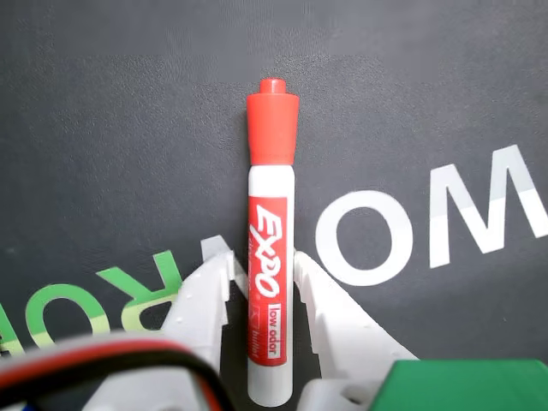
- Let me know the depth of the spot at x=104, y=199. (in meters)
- 0.095 meters
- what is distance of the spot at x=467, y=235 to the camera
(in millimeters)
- 94 millimeters
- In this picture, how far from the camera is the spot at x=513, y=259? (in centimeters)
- 9.5 centimeters
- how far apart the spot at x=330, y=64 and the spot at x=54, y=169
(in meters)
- 0.129 meters
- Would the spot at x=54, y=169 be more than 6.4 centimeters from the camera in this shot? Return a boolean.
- True
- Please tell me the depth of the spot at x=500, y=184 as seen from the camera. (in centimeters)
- 9.1 centimeters
